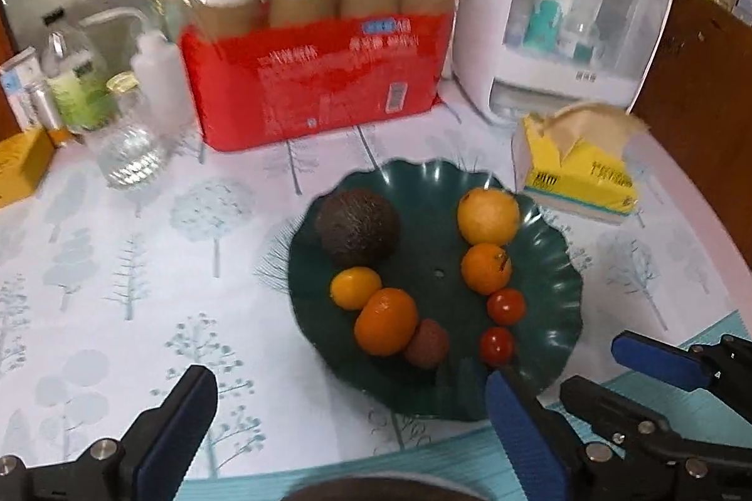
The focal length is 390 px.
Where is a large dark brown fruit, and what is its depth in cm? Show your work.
Location: (357, 221)
Opposite edges: (317, 230), (399, 225)
Span in the image = √((399 - 317)² + (230 - 225)²) = 82 px
Physical span ≈ 6.2 cm
Depth = focal length × physical span / span in the image = 390 × 6.2 / 82 = 29.5 cm
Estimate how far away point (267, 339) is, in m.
0.281
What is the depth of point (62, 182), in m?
0.385
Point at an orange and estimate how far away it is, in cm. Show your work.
Location: (389, 318)
Opposite edges: (368, 353), (405, 292)
Span in the image = √((405 - 368)² + (353 - 292)²) = 71 px
Physical span ≈ 4.7 cm
Depth = focal length × physical span / span in the image = 390 × 4.7 / 71 = 25.8 cm
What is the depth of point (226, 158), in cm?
39.9
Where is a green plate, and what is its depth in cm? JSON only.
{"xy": [424, 193], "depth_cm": 35.1}
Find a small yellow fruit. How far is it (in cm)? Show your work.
Location: (354, 286)
Opposite edges: (337, 305), (370, 269)
Span in the image = √((370 - 337)² + (305 - 269)²) = 49 px
Physical span ≈ 3.5 cm
Depth = focal length × physical span / span in the image = 390 × 3.5 / 49 = 27.9 cm
